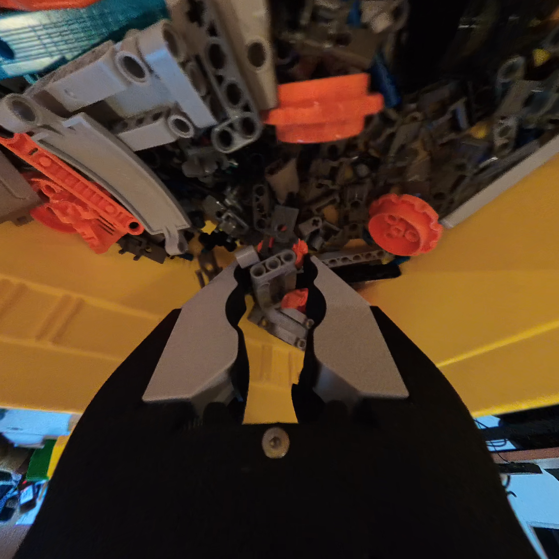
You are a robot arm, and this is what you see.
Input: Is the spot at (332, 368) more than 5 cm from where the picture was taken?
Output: yes
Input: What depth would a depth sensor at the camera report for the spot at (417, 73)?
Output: From the lens, the spot at (417, 73) is about 8.3 cm away.
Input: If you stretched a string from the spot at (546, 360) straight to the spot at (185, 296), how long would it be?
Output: The spot at (185, 296) lies at a distance from the spot at (546, 360) of about 18.2 cm.
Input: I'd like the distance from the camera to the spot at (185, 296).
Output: The spot at (185, 296) appears at a camera distance of 15.4 cm.
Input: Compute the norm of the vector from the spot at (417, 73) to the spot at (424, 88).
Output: Going straight from the spot at (417, 73) to the spot at (424, 88) covers 1.1 cm.
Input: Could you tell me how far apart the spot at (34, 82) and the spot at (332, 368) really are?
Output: From the spot at (34, 82) to the spot at (332, 368) it is 12.8 cm.
